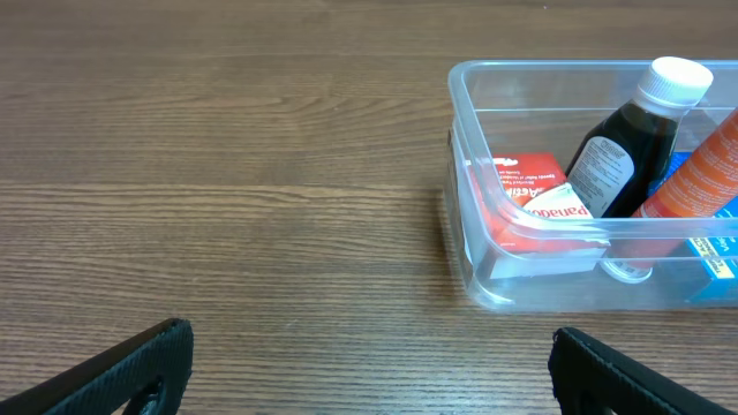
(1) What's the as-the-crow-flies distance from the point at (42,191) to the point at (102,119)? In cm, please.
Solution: 9.2 centimetres
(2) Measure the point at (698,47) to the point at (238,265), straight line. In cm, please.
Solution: 60.3 centimetres
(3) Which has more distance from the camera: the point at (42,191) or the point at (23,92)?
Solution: The point at (23,92)
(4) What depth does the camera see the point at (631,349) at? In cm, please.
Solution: 21.7 centimetres
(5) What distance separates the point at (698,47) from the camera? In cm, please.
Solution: 47.2 centimetres
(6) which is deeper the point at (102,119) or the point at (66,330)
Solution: The point at (102,119)
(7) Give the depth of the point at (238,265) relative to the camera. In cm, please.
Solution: 24.7 centimetres
